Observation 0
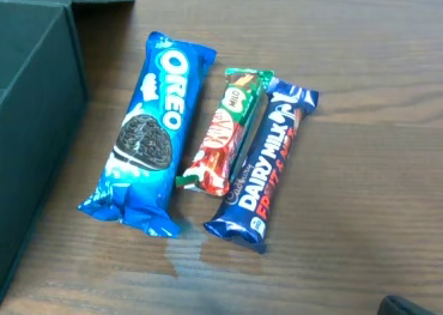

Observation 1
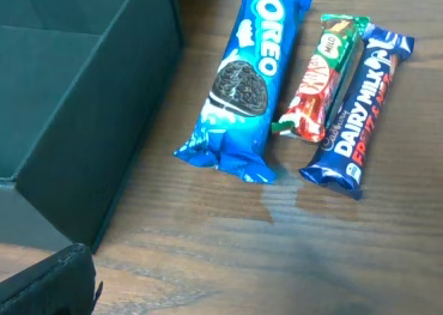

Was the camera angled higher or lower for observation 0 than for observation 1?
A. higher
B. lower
A
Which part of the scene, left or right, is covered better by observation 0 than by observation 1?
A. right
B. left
A
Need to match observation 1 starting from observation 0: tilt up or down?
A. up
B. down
B
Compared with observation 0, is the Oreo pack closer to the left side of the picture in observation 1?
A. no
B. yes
A
